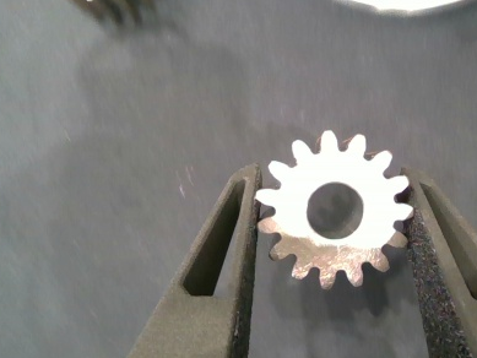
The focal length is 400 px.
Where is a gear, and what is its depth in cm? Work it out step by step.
Pixel: (335, 166)
Opposite edges: (325, 131), (341, 270)
Apparent size = sqrt((341 - 325)^2 + (270 - 131)^2) = 140 px
Real size ≈ 3.7 cm
Depth = focal length * real size / apparent size = 400 * 3.7 / 140 = 10.6 cm
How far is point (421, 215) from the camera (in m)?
0.098
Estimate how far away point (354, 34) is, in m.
0.167
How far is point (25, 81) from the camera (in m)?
0.169
